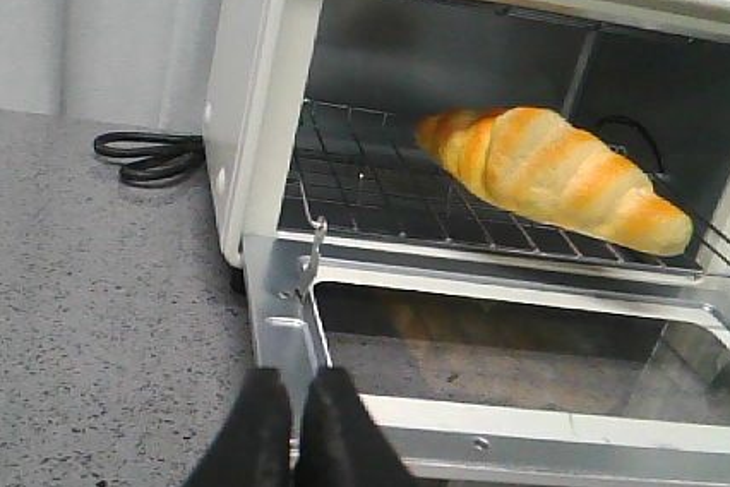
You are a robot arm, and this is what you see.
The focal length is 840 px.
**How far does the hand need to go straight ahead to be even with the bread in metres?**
About 0.313 metres.

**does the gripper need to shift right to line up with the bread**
Yes.

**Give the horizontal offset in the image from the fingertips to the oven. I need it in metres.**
Right: 0.142 metres.

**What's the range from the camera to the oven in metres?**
About 0.444 metres.

